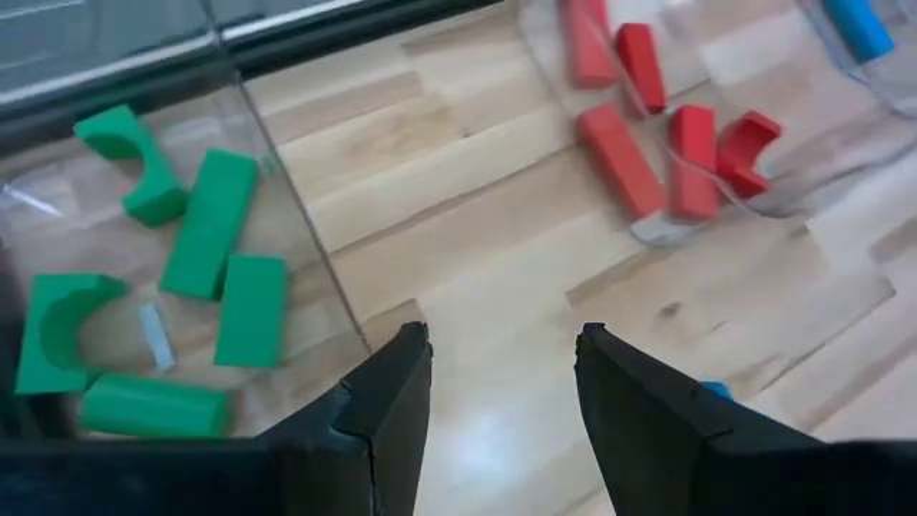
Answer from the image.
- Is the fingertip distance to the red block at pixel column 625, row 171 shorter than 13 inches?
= Yes
